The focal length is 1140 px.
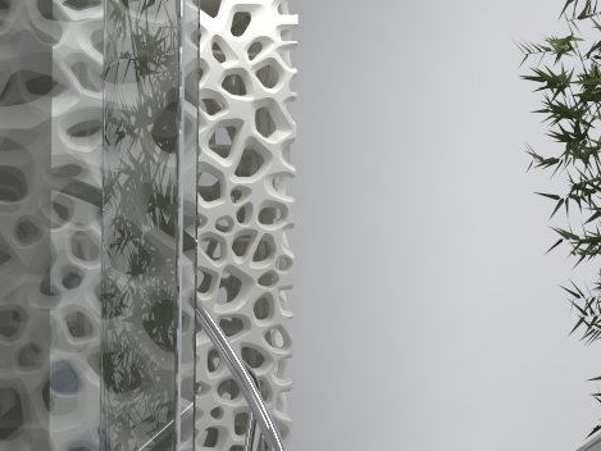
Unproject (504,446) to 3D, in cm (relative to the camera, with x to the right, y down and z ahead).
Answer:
(156, 169, 855)

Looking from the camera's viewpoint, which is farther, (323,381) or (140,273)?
(323,381)

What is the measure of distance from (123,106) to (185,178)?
0.26 ft

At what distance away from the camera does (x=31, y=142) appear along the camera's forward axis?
0.95 m

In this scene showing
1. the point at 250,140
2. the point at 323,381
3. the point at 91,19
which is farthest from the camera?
the point at 323,381

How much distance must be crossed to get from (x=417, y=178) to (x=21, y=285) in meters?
7.53

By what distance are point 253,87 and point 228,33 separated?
0.96ft

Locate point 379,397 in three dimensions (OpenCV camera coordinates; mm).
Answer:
(585, 1269, 8297)

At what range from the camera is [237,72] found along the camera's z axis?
578 centimetres

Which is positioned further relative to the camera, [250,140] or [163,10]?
[250,140]

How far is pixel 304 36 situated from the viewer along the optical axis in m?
8.18

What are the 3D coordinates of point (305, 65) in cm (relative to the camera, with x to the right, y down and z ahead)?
(4, -114, 818)

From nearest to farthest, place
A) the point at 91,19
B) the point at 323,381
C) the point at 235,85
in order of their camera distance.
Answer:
1. the point at 91,19
2. the point at 235,85
3. the point at 323,381

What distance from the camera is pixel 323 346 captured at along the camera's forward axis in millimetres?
8193

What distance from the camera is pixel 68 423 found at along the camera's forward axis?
0.95 metres

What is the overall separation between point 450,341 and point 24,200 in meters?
7.67

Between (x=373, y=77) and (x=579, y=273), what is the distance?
222cm

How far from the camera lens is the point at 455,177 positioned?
8.46 metres

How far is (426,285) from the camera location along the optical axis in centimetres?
840

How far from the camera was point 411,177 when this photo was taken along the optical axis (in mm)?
8374

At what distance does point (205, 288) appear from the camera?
686 cm

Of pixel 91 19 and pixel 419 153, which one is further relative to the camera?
pixel 419 153

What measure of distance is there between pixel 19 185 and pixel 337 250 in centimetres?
730
